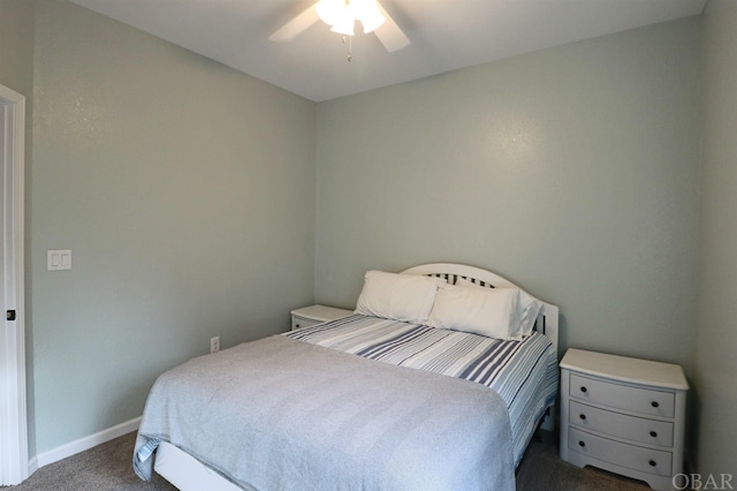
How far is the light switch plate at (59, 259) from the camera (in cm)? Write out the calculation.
Endpoints: (46, 260), (71, 260)
Real size ≈ 14.3 cm
Size in the image = 71 - 46 = 25 px
Focal length ≈ 370 px
Depth = focal length * real size / size in the image = 370 * 14.3 / 25 = 211.6 cm
